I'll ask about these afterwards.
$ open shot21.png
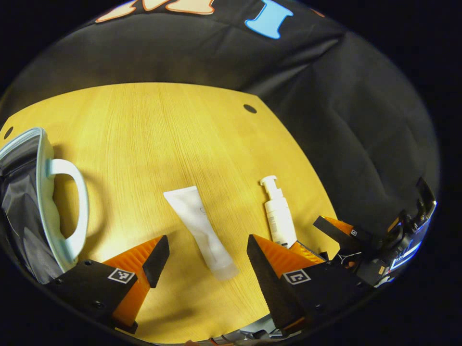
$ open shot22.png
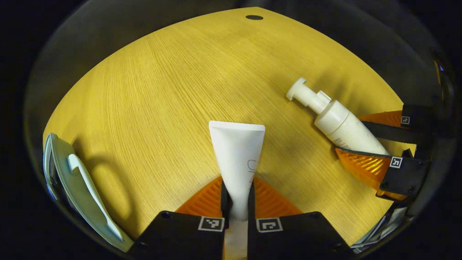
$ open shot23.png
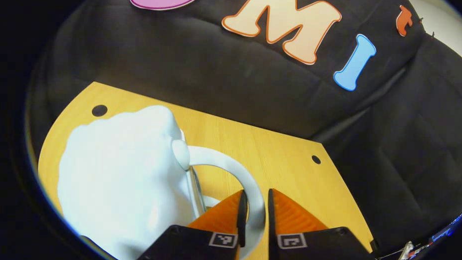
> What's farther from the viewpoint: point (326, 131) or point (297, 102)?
Point (326, 131).
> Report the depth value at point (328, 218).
38.5 centimeters.
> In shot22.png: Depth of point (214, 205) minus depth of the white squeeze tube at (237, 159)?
-2.8 centimeters.
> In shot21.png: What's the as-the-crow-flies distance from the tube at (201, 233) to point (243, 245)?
8.7 centimeters.
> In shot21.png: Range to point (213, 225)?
23.3 centimeters.
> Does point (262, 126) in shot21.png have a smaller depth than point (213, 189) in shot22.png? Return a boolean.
False
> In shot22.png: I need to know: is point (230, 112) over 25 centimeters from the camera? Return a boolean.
False
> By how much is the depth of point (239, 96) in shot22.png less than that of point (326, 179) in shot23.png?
35.2 centimeters.
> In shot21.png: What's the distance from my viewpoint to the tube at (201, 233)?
19.6 centimeters.
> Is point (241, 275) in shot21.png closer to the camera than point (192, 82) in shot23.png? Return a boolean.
True
